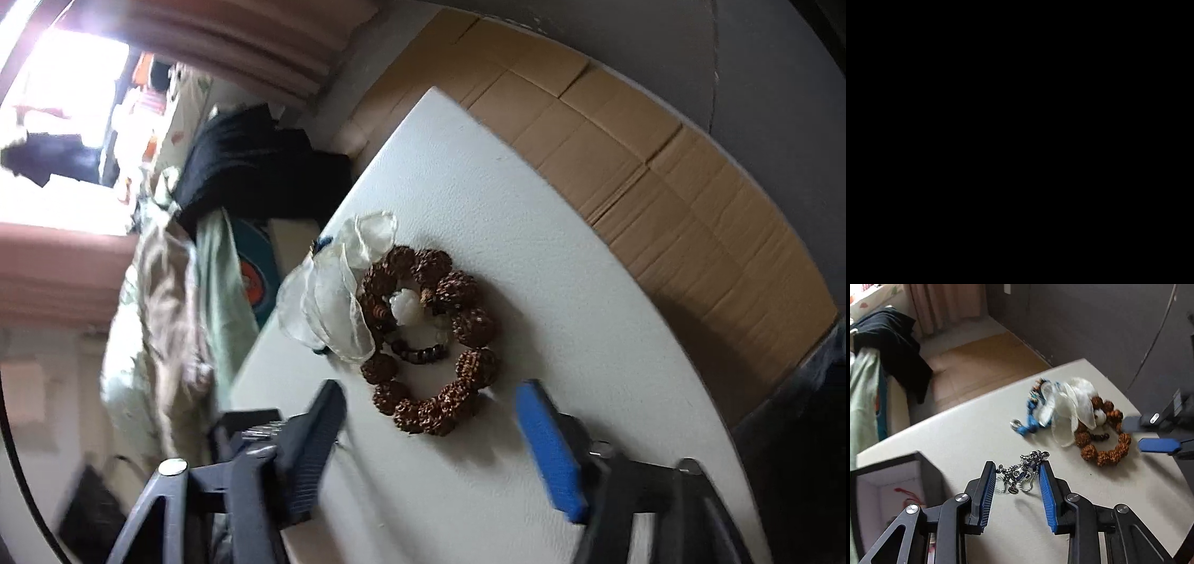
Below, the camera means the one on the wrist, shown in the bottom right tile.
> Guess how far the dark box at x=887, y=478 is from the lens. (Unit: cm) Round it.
approximately 14 centimetres
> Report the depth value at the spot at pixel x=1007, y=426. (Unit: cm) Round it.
approximately 21 centimetres
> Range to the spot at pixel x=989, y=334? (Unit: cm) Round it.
approximately 116 centimetres
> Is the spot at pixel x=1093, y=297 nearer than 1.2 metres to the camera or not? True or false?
true
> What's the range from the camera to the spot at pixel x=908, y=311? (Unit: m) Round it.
approximately 0.85 metres
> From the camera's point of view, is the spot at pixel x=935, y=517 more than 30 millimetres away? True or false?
true
